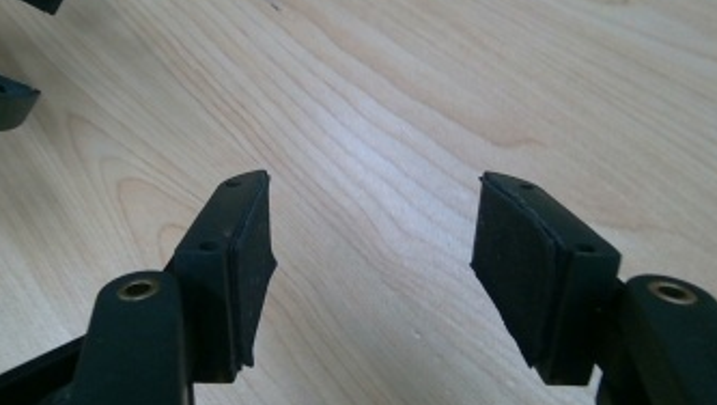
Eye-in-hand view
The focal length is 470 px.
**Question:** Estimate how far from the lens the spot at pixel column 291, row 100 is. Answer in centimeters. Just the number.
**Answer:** 20.0

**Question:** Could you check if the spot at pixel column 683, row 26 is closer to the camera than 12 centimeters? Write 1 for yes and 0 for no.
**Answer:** 0

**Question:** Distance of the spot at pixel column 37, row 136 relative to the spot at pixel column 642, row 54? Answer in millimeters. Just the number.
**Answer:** 265

